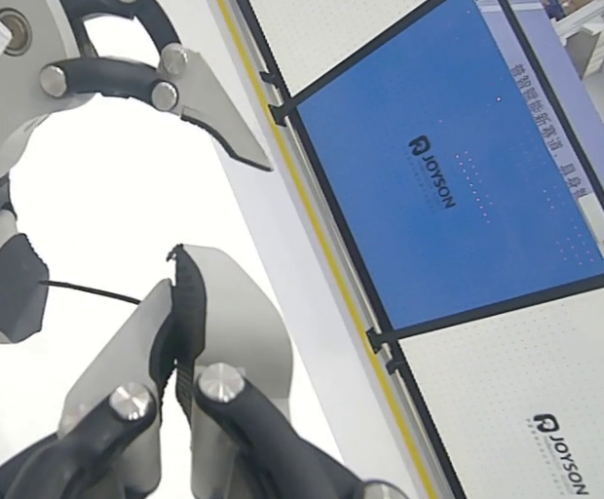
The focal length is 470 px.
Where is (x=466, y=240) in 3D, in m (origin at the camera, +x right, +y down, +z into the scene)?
(0.676, -0.025, 2.198)

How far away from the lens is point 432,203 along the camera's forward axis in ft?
7.47

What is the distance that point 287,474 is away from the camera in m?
0.07

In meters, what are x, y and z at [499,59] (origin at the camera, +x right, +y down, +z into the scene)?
(0.766, -0.769, 2.186)

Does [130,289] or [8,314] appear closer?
[8,314]

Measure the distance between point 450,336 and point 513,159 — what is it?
2.561ft

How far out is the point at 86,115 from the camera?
1.420 ft

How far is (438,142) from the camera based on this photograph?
2.28 meters

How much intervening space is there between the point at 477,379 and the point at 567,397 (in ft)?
0.96

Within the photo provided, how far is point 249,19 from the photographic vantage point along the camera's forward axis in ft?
8.50

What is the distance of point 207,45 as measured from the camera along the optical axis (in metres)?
2.16

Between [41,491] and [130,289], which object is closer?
[41,491]

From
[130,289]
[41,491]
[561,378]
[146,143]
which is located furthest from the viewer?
[561,378]

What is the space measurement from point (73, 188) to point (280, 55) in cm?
237.5

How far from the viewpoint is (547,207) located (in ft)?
6.84

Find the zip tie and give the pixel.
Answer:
(97, 291)

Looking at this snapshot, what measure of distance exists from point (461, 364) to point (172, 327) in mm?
2225

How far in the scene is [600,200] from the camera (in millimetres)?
2024
